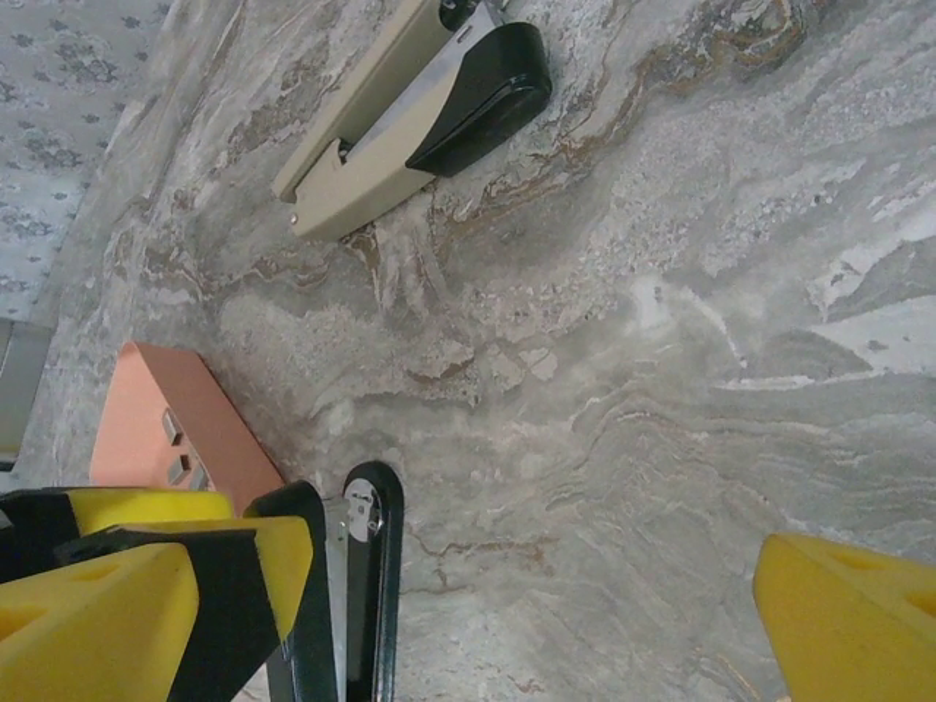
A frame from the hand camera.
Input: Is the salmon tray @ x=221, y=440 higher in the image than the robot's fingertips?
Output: Yes.
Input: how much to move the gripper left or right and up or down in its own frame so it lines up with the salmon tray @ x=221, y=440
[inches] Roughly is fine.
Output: The gripper should go 6 inches left and 4 inches down.
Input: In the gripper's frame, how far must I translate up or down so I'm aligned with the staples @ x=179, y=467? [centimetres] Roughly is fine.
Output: The up/down move of the end effector in its own frame that lines it up with the staples @ x=179, y=467 is 17 centimetres down.
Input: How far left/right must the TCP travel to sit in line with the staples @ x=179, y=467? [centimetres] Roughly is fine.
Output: Roughly 20 centimetres left.
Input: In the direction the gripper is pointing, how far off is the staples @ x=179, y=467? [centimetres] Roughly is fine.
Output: 26 centimetres along the approach axis.
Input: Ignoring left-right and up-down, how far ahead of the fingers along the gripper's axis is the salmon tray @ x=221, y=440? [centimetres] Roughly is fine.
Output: The salmon tray @ x=221, y=440: 20 centimetres.
